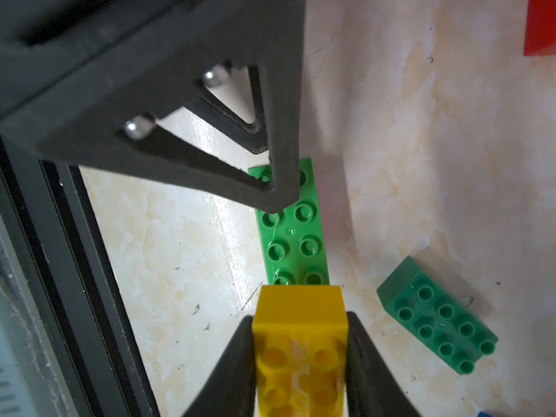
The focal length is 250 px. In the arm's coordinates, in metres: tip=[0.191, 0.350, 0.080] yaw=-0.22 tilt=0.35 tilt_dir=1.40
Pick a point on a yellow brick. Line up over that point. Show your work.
Yellow brick: at (300, 325)
Going straight down, the gripper lands at: (304, 332)
Error right in the image ~ -0.001 m
Error up in the image ~ 0.010 m
Image right, in the arm's axes = (cos(yaw), sin(yaw)) = (cos(-0.22), sin(-0.22)) = (0.976, -0.218)
Image up, in the arm's axes = (-sin(yaw), cos(yaw)) = (0.218, 0.976)
Move = error right * image right + error up * image up = -0.001 * (0.976, -0.218) + 0.010 * (0.218, 0.976) = (0.001, 0.010) m
Goal = tip + move = (0.191, 0.350) + (0.001, 0.010) = (0.192, 0.360) m
Distance to move = sqrt(0.001**2 + 0.010**2) = 0.010 m
Lined up already (within 0.02 m)? 0.010 < 0.02, so yes
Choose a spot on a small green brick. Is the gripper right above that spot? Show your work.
Small green brick: at (413, 298)
Going straight down, the gripper lands at: (304, 332)
Error right in the image ~ 0.064 m
Error up in the image ~ -0.014 m (measured in the arm's xy plane; from this camera angle, the point appears above the landing spot)
Image right, in the arm's axes = (cos(yaw), sin(yaw)) = (cos(-0.22), sin(-0.22)) = (0.976, -0.218)
Image up, in the arm's axes = (-sin(yaw), cos(yaw)) = (0.218, 0.976)
Move = error right * image right + error up * image up = 0.064 * (0.976, -0.218) + (-0.014) * (0.218, 0.976) = (0.059, -0.028) m
Goal = tip + move = (0.191, 0.350) + (0.059, -0.028) = (0.250, 0.322) m
Distance to move = sqrt(0.059**2 + (-0.028)**2) = 0.065 m
Lined up (within 0.02 m)? 0.065 >= 0.02, so no
